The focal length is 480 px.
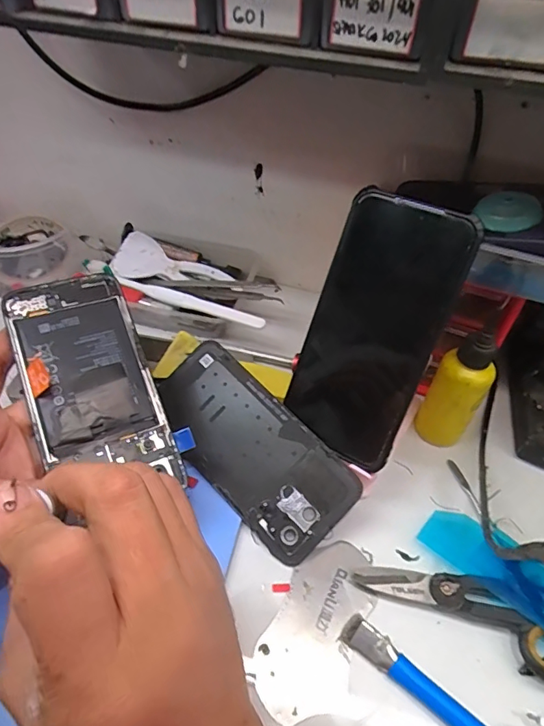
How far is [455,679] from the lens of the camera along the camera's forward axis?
0.266m

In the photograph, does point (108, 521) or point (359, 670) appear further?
point (359, 670)

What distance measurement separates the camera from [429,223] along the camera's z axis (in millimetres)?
272

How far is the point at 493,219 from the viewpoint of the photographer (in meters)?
0.324

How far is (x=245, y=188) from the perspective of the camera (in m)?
0.440

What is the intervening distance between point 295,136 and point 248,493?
0.939 feet

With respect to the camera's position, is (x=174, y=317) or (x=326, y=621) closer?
(x=326, y=621)

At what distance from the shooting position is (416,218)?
10.78 inches

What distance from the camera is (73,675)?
12.9cm

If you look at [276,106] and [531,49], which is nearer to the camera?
[531,49]

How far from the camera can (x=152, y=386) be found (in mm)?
308

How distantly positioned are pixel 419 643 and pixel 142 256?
0.390m

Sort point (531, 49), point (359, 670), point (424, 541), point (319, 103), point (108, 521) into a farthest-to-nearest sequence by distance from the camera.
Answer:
point (319, 103), point (424, 541), point (359, 670), point (531, 49), point (108, 521)

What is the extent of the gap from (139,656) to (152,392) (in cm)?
18.3

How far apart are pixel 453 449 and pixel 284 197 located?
0.256 m

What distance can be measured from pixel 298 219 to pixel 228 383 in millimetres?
179

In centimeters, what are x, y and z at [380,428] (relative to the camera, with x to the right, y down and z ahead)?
(6.8, 4.1, 29.8)

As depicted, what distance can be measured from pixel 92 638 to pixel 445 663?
224 mm

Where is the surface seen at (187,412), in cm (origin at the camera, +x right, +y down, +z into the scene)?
(-6.0, 3.5, 34.1)

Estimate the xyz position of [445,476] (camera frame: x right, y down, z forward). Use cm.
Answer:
(12.8, 8.4, 35.3)

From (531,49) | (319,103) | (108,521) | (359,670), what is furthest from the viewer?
(319,103)

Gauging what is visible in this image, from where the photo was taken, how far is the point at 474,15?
0.708 feet

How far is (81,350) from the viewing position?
0.303 meters
